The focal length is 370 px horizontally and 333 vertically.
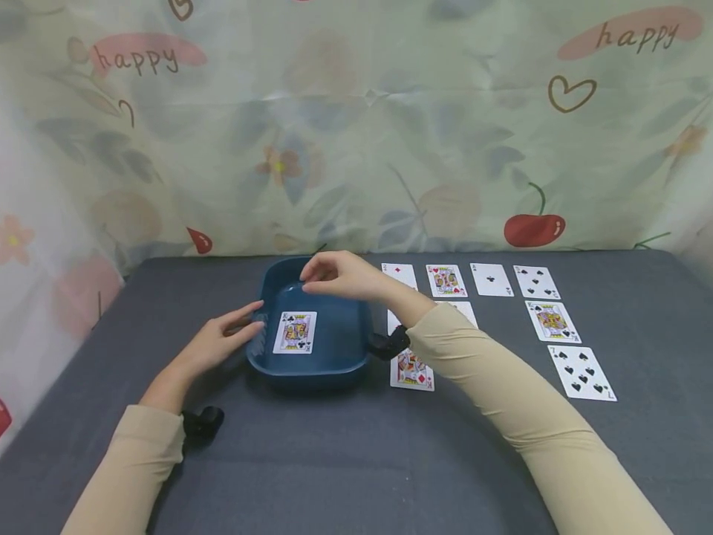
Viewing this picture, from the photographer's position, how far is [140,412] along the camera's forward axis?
363 mm

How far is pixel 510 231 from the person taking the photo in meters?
0.683

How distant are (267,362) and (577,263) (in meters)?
0.585

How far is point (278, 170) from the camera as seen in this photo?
22.56 inches

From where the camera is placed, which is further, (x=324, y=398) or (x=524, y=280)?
(x=524, y=280)

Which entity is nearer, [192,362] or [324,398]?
[192,362]

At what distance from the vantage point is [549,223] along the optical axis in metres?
0.667

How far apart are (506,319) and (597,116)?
1.121ft

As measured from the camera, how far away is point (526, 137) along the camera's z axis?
1.852ft

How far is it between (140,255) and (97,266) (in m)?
0.129

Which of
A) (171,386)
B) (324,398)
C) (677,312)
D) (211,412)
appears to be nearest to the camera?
(171,386)

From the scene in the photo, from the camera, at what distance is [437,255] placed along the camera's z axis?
2.351ft

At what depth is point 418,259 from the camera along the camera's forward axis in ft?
2.321

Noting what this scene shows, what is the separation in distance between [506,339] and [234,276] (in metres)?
0.461

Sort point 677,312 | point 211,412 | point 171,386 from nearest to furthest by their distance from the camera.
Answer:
point 171,386
point 211,412
point 677,312

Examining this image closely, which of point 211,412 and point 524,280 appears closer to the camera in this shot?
point 211,412

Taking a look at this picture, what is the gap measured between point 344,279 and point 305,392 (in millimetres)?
186

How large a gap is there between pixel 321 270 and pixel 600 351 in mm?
409

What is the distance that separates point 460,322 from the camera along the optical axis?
1.215 ft

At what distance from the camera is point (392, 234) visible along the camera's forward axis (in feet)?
2.266

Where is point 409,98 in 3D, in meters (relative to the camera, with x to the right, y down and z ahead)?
(0.073, -0.258, 0.517)

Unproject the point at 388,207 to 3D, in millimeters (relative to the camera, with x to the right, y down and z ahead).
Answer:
(54, -115, 648)

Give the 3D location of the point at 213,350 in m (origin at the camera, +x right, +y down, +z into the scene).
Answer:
(-0.172, 0.110, 0.434)
